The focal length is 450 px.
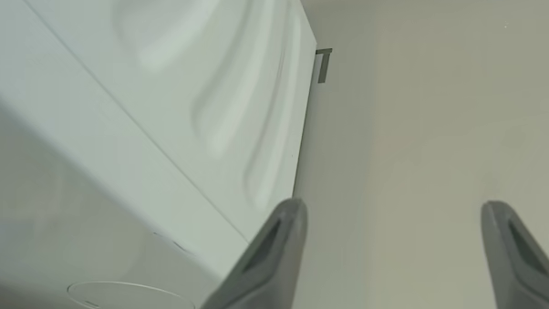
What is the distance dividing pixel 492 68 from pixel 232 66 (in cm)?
36.1

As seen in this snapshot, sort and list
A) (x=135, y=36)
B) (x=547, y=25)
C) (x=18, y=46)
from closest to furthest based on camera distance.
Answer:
(x=18, y=46), (x=135, y=36), (x=547, y=25)

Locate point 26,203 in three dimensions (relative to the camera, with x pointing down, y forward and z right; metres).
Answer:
(0.030, 0.309, -0.149)

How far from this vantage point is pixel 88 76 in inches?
11.19

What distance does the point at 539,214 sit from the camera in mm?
422

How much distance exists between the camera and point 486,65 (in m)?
0.583

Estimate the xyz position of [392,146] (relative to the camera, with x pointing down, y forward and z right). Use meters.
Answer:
(-0.012, 0.557, 0.148)

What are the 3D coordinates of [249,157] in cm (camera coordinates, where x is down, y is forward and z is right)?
(0.2, 45.4, -2.3)

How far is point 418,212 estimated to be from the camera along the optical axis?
1.581 feet

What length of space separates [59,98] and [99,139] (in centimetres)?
3.2

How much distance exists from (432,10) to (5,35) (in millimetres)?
625

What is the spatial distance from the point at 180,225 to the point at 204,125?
87 mm

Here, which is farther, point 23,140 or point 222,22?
point 222,22

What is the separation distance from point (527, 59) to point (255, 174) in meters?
0.403

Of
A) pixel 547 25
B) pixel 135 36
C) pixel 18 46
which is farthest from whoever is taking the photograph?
pixel 547 25

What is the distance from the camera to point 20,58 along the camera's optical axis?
246 millimetres

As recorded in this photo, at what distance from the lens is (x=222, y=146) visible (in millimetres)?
410

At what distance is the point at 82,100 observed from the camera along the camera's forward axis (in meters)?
0.277

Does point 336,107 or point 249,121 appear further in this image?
point 336,107

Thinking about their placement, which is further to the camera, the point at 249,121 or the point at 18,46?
the point at 249,121

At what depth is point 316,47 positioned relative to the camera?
747 millimetres

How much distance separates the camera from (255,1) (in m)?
0.510

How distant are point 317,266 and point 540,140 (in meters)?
0.296
